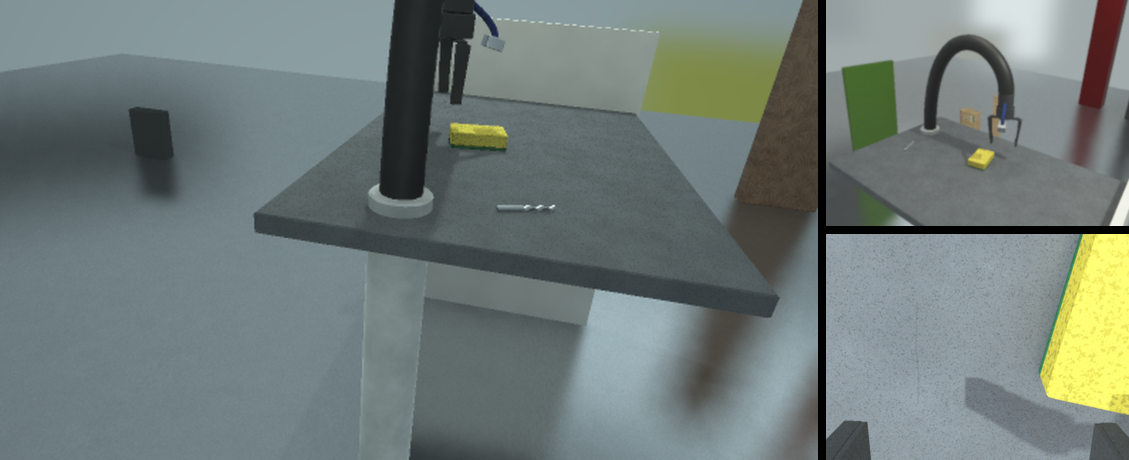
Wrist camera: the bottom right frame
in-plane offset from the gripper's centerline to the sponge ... Right: 7.0 cm, up: 4.4 cm.
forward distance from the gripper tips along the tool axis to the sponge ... 4.1 cm.
